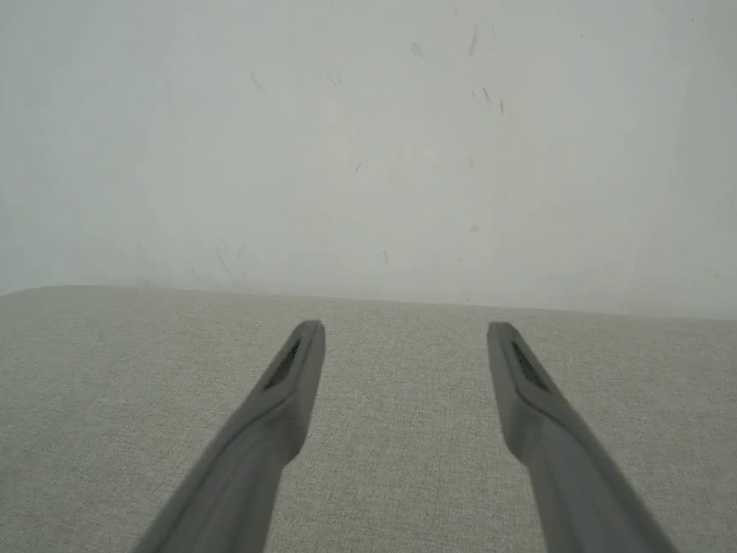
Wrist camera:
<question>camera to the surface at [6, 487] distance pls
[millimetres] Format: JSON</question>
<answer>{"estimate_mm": 279}</answer>
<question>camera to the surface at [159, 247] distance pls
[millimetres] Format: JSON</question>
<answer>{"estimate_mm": 726}</answer>
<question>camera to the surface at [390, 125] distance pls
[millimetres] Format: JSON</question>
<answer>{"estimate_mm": 542}</answer>
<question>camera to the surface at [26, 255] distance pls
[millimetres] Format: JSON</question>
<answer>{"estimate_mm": 819}</answer>
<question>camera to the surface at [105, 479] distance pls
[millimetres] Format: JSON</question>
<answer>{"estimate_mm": 277}</answer>
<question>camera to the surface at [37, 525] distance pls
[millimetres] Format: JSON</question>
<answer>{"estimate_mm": 252}</answer>
